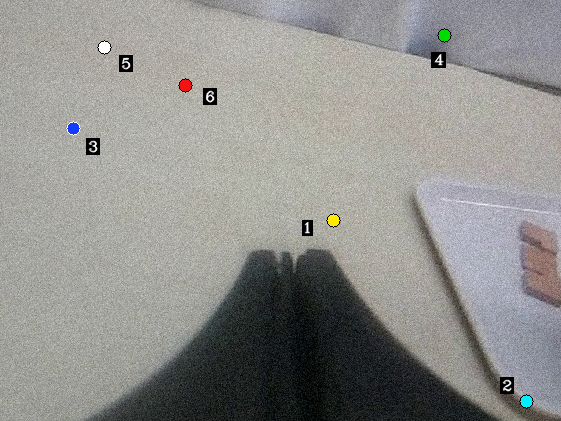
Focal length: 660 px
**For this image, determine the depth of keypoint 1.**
455 mm

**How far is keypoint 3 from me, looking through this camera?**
457 mm

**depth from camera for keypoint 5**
549 mm

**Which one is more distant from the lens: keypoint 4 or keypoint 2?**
Keypoint 4

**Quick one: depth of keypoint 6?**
540 mm

